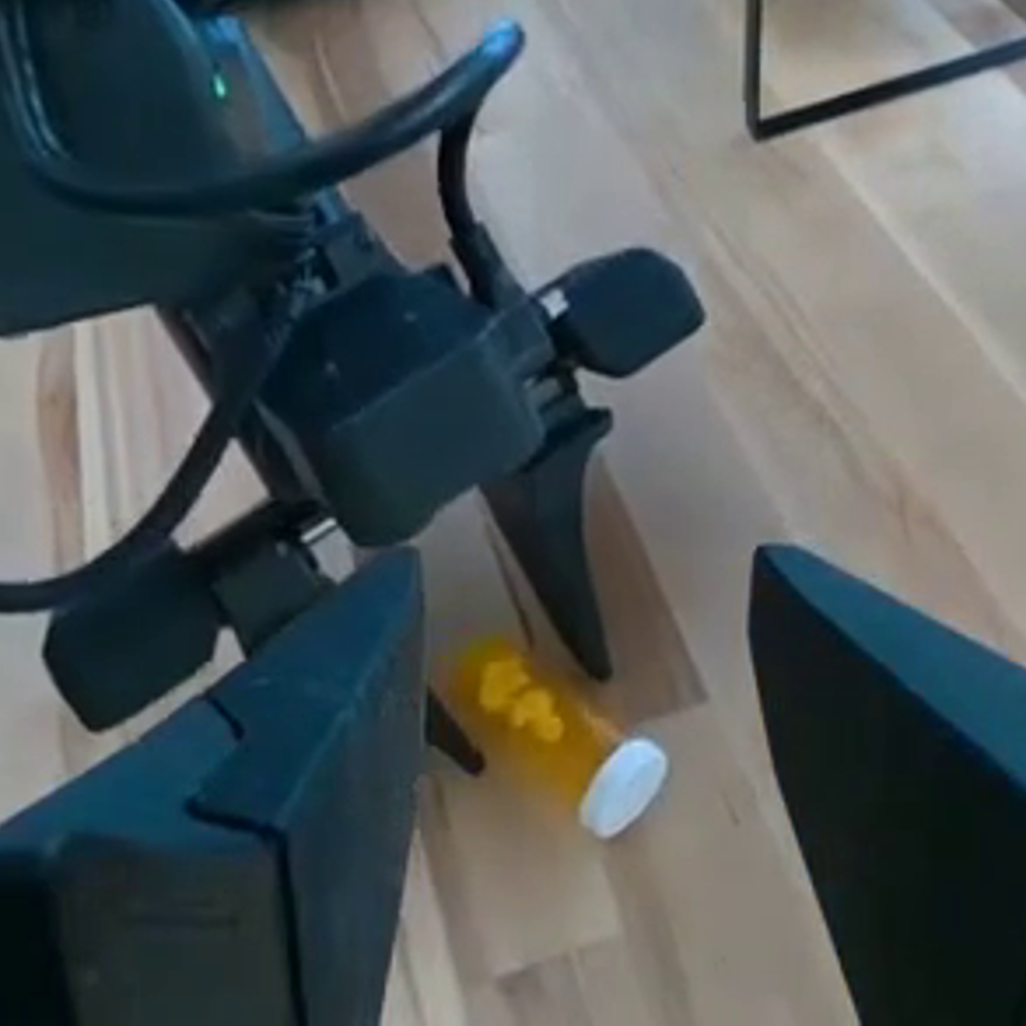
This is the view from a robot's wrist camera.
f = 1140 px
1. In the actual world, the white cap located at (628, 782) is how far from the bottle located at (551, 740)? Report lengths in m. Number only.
0.026
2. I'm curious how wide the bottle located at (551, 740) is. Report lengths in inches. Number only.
1.1
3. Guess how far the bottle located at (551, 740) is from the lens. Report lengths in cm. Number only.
31.1
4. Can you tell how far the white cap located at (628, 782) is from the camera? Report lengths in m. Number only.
0.296
